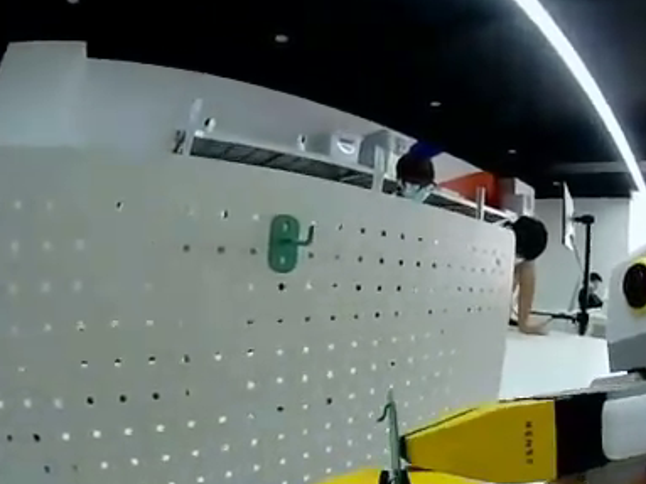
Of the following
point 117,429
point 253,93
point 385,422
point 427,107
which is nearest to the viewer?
point 117,429

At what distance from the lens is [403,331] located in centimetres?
35.1

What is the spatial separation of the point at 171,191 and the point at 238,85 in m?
2.903

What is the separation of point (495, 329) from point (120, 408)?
0.466 metres

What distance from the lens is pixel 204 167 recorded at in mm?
246

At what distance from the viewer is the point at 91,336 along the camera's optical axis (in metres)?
0.199

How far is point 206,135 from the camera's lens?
2.150 meters

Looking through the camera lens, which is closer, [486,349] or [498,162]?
[486,349]

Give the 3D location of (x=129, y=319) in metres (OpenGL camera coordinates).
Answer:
(-0.135, -0.046, -0.215)

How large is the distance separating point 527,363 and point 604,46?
8.835 feet

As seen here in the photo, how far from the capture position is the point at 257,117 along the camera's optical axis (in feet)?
9.366

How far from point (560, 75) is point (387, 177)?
187.4 cm

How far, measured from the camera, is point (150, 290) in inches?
8.83

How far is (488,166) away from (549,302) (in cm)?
219.6

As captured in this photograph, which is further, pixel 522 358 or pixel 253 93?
pixel 253 93

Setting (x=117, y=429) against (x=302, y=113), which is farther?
(x=302, y=113)

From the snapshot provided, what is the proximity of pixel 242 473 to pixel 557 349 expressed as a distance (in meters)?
1.470

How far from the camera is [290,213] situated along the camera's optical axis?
0.284m

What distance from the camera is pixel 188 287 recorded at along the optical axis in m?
0.239

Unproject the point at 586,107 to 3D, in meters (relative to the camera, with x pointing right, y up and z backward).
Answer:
(2.551, 1.535, -2.741)

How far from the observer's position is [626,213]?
3.940 m

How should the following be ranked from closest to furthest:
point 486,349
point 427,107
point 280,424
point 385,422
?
point 280,424 < point 385,422 < point 486,349 < point 427,107

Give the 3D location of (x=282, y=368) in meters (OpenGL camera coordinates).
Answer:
(-0.035, -0.101, -0.276)
